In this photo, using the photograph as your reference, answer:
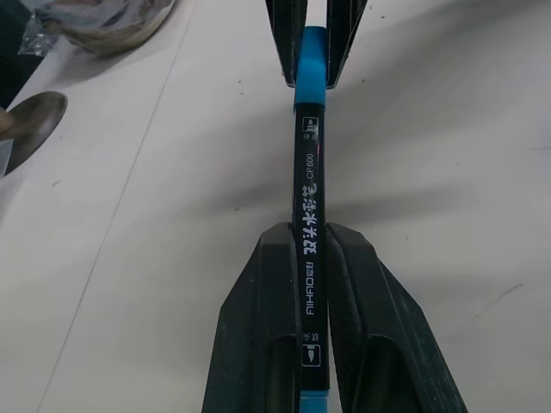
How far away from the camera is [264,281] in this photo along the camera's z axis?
7.0cm

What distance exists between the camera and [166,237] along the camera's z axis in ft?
0.72

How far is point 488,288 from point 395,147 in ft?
0.27

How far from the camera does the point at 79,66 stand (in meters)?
0.50

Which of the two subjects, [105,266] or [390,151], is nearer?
[390,151]

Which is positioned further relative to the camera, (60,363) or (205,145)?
(205,145)

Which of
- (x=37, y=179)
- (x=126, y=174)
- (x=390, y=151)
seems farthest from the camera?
(x=37, y=179)

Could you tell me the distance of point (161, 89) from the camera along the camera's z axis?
34.6 centimetres

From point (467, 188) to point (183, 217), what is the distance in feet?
0.54

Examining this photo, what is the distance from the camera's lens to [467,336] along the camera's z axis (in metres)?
0.12

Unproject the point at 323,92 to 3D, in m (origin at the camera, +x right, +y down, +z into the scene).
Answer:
(0.015, -0.036, 0.105)

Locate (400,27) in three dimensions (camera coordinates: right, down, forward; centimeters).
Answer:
(8.4, -12.2, 22.7)

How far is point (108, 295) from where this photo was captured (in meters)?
0.21

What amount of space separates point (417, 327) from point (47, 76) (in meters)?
0.68

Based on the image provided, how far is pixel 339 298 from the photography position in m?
0.07

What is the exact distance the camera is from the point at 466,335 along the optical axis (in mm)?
120

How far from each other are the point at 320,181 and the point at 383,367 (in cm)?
5.2

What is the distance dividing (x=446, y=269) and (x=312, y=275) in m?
0.08

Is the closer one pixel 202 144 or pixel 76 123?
pixel 202 144

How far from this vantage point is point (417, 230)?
0.488 feet

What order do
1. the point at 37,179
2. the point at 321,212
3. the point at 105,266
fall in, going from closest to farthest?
the point at 321,212 → the point at 105,266 → the point at 37,179

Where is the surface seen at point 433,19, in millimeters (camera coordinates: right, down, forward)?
(102, -123, 218)

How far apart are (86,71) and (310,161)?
50.5 centimetres
